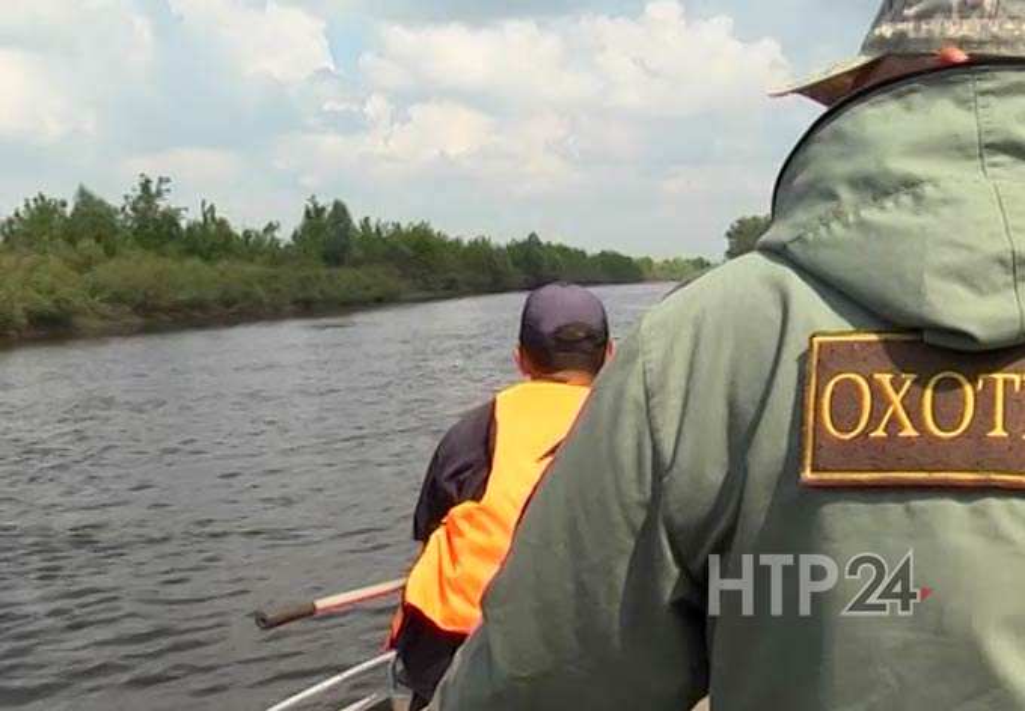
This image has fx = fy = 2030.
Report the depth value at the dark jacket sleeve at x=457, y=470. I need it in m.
around 3.856 m

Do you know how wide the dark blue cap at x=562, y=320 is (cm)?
around 16.6 cm

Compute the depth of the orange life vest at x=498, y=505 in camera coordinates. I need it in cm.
around 375.0 cm

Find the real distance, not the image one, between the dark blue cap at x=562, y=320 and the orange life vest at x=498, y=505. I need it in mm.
around 398 mm

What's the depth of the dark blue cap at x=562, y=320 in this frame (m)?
around 3.905 m

